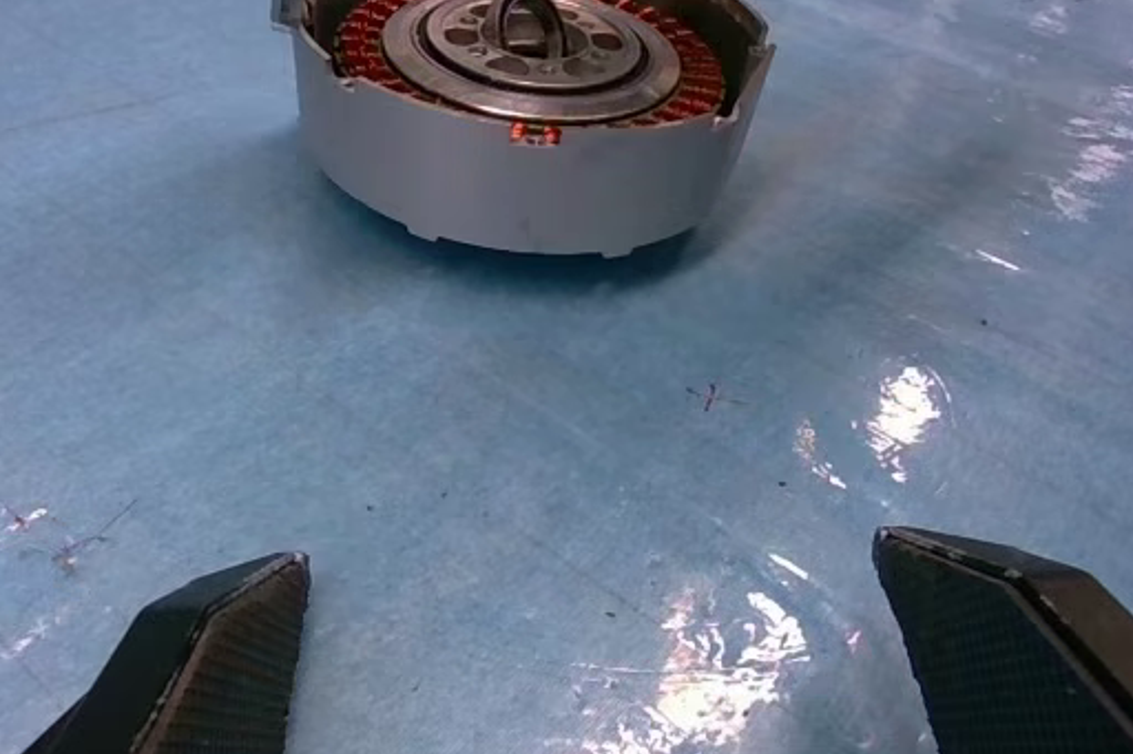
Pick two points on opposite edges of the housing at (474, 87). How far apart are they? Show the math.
Physical size ≈ 8.2 cm
Opposite edges: (297, 87), (762, 87)
Size in the image = 762 - 297 = 465 px
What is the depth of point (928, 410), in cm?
15.1
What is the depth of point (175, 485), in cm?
11.6
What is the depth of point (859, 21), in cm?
26.3
